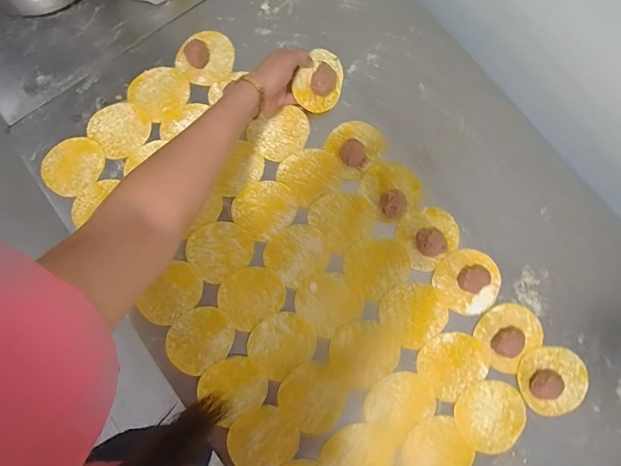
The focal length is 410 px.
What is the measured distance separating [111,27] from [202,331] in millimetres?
473

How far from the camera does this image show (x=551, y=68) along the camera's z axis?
29.22 inches

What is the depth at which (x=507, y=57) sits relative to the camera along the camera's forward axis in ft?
2.473

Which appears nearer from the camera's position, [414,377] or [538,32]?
[414,377]

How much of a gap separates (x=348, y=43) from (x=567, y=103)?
0.425m

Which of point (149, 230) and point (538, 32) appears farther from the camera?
point (538, 32)

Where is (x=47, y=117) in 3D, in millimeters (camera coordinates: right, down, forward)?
(-373, -165, 551)

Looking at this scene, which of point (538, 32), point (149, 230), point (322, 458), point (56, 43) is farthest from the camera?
point (538, 32)

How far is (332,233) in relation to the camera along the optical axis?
1.800 ft

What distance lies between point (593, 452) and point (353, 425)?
288 millimetres

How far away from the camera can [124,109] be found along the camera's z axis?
1.830 feet

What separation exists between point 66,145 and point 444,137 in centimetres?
53.1

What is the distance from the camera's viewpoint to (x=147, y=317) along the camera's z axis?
1.665 feet

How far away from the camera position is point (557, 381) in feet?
1.687

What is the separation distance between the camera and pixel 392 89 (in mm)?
601

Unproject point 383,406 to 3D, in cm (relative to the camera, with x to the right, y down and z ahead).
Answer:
(8.9, 21.4, 51.0)

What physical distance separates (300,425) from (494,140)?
1.529 feet

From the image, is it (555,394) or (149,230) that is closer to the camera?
(149,230)

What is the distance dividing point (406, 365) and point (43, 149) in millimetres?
570

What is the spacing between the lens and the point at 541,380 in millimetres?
513

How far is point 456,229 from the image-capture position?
0.561 metres

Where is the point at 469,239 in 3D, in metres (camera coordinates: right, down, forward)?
(0.215, 0.009, 0.569)

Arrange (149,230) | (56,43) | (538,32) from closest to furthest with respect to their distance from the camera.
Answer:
(149,230) → (56,43) → (538,32)
